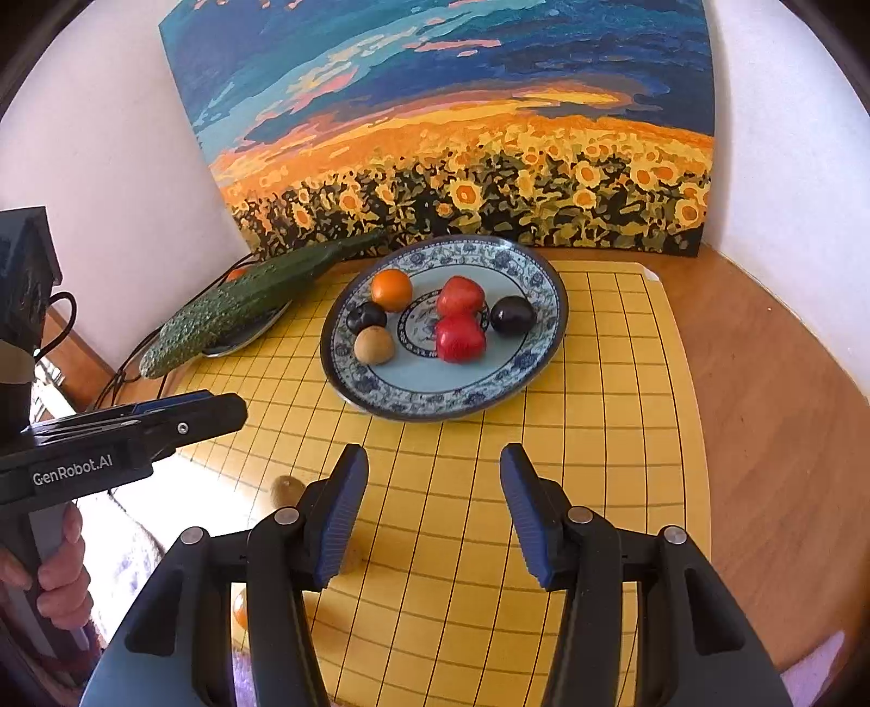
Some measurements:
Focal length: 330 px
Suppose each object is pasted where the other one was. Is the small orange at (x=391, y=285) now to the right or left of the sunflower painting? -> right
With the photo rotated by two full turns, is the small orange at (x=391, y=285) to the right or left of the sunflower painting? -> left
